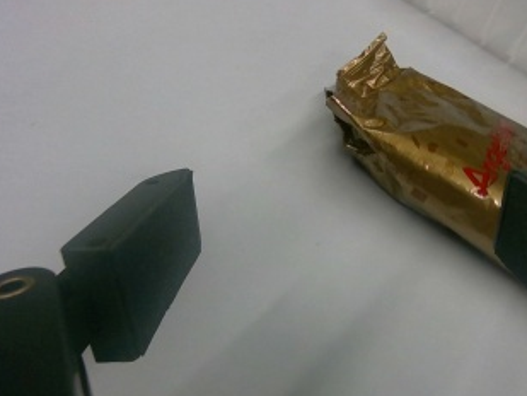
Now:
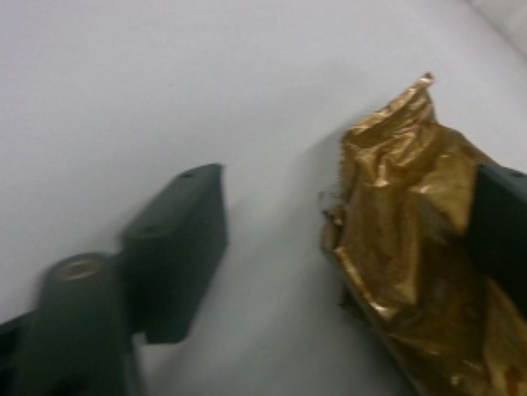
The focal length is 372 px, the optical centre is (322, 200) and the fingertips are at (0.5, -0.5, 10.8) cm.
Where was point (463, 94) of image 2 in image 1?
[423, 62]
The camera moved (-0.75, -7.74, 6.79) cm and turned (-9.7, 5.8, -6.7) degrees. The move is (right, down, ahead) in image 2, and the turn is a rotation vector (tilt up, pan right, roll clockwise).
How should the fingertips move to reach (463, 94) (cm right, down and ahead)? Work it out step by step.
In image 1: (423, 62)
Lens distortion: small
With the camera's turn undone = (423, 62) rotated by (9.7, -5.8, 6.7) degrees = (410, 1)
Disparity in y = 1 − 94 = -93 px
Pixels from centre = 1 − 200 = -199 px
Depth = (focal length × move down − pixels from centre × move ahead) ÷ disparity = (372 × (-7.74) − (-199) × 6.79) ÷ (-93) = (-2879.28 − (-1351.21)) ÷ (-93) = -1528.07 ÷ (-93) = 16.4 cm
Right of the camera = (x − centre x) × depth ÷ focal length = (463 − 322) × 16.4 ÷ 372 = 6.2 cm
Down from the camera = (y − centre y) × depth ÷ focal length = (94 − 200) × 16.4 ÷ 372 = -4.7 cm
From the fingertips = (right, down, depth) − fingertips = (6.2, -4.7, 16.4) − (0.5, -0.5, 10.8) = (5.7, -4.2, 5.6) cm
Between the fingers? no
